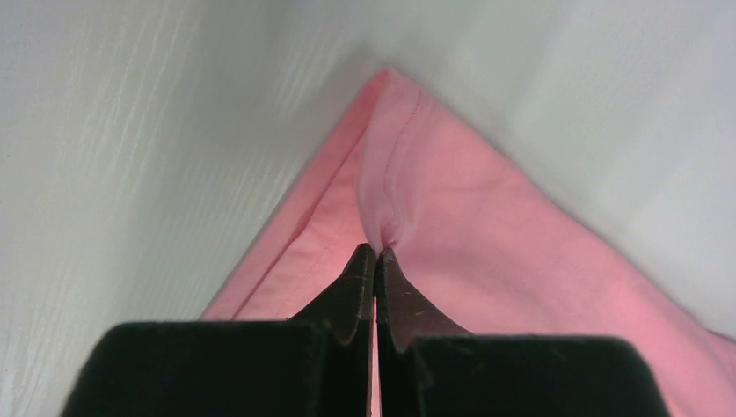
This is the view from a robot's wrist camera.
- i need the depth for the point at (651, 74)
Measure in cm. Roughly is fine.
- 20 cm.
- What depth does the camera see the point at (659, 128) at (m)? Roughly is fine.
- 0.22 m.
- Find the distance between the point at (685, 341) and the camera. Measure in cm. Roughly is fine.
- 30 cm.
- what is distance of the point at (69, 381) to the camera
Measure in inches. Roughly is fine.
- 8 in.
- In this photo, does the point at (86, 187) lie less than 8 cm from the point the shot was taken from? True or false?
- False.
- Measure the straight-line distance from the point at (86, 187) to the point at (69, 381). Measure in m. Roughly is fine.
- 0.11 m.
